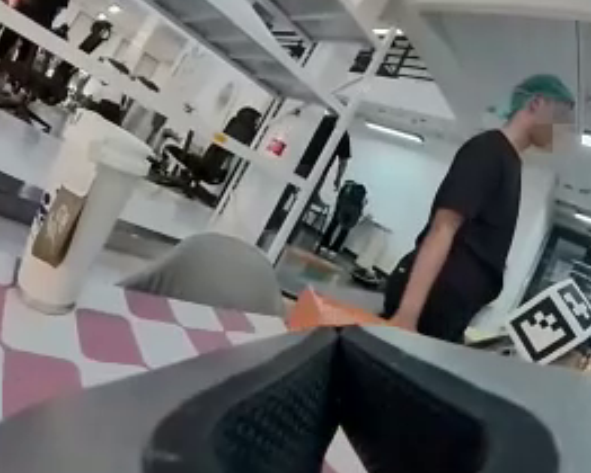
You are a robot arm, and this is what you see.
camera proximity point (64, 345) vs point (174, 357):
Point (64, 345)
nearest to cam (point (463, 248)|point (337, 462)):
Point (337, 462)
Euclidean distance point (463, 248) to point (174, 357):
37 inches
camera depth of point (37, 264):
12 inches
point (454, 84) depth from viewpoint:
125 inches
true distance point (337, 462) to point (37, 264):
14 inches
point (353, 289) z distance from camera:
150 inches
